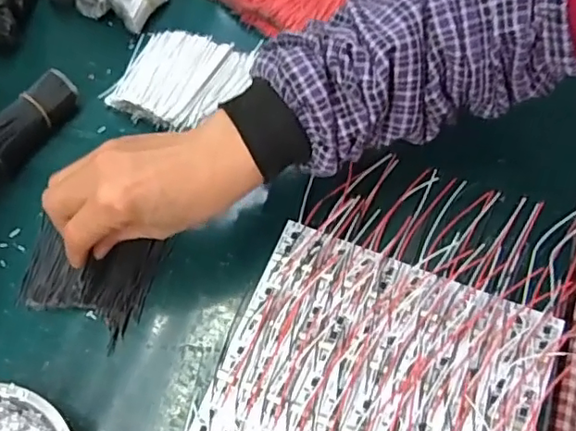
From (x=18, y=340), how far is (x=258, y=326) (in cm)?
17.3

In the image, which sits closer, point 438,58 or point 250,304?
point 438,58

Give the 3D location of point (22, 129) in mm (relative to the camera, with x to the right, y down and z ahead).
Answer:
(-210, -67, 443)

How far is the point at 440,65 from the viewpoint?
353 millimetres

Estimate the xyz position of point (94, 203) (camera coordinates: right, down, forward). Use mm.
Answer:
(-111, -7, 321)

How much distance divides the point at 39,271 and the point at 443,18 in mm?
316

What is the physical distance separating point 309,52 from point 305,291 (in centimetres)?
15.3

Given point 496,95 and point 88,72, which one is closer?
point 496,95

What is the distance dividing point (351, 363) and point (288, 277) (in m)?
0.073

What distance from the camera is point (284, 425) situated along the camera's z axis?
1.173ft

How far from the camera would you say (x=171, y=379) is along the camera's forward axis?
0.374 metres

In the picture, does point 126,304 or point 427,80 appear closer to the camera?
point 427,80

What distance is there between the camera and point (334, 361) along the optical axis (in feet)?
1.217

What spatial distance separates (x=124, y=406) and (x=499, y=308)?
0.859 ft

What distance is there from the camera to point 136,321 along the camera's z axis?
39.4 centimetres

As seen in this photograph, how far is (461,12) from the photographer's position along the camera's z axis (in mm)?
348

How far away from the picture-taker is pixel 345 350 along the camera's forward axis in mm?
373

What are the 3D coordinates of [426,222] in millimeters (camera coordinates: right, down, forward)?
(100, 6, 426)

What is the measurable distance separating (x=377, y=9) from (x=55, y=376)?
12.39 inches

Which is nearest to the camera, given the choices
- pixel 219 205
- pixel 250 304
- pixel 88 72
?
pixel 219 205

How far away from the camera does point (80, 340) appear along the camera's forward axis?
15.12 inches

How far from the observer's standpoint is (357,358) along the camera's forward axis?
0.375 meters

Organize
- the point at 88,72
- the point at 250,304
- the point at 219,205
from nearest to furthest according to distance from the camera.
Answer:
the point at 219,205 < the point at 250,304 < the point at 88,72
